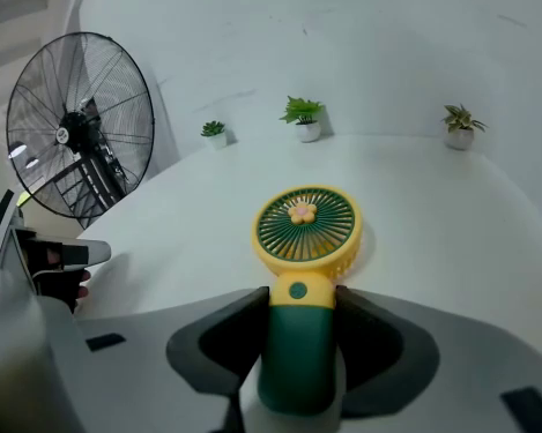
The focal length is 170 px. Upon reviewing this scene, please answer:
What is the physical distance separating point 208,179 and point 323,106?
11.88 inches

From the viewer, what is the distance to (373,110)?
0.296 m

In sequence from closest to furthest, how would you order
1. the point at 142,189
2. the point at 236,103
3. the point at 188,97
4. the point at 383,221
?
1. the point at 383,221
2. the point at 142,189
3. the point at 236,103
4. the point at 188,97

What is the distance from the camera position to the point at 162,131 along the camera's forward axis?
2.218 ft

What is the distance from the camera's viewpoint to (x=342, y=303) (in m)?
0.082

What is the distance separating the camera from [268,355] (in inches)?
3.14

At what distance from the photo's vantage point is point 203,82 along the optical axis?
44.8 cm

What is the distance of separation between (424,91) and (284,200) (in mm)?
390

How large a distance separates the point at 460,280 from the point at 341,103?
39.2cm

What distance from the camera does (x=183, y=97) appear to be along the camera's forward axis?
1.697 ft

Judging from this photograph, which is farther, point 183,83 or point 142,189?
point 183,83

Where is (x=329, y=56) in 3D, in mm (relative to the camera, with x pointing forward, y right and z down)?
(269, 110, -341)

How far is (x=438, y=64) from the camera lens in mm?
166

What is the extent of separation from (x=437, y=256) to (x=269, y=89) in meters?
0.474

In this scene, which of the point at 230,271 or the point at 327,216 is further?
the point at 230,271

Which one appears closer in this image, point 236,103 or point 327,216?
point 327,216

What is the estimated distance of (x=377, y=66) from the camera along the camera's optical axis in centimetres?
23.7

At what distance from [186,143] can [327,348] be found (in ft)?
2.521

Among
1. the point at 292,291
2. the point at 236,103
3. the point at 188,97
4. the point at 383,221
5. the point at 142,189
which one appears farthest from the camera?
the point at 188,97

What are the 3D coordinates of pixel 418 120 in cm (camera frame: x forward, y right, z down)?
(25.6, 30.9, -20.5)

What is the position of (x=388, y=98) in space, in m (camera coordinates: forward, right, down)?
(0.265, 0.239, -0.249)

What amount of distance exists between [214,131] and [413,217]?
0.515m

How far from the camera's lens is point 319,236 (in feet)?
0.346
